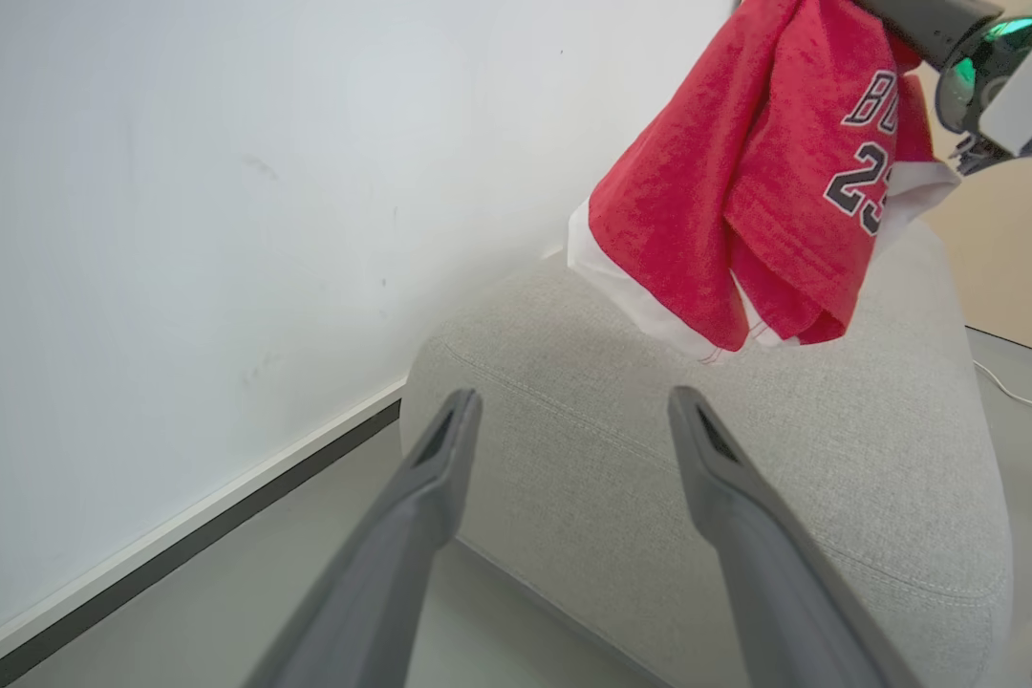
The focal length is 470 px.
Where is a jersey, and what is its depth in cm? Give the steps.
Position in the image: (754, 182)
Opposite edges: (667, 104), (870, 260)
Size in the image = √((870 − 667)² + (260 − 104)²) = 256 px
Real size ≈ 12.3 cm
Distance = focal length × real size ÷ size in the image = 470 × 12.3 ÷ 256 = 22.6 cm
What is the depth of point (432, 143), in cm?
64.0
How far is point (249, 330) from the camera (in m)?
0.525
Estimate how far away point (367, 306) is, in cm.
65.6
